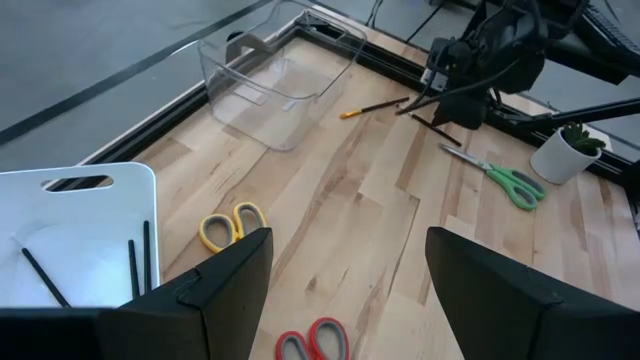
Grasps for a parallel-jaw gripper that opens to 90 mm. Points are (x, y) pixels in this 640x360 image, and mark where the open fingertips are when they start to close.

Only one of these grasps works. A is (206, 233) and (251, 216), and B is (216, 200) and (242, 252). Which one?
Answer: B

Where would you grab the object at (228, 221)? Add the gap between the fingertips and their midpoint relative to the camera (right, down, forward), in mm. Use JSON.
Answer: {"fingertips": [[218, 207], [241, 242]], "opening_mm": 56, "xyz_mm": [-110, 49, 382]}

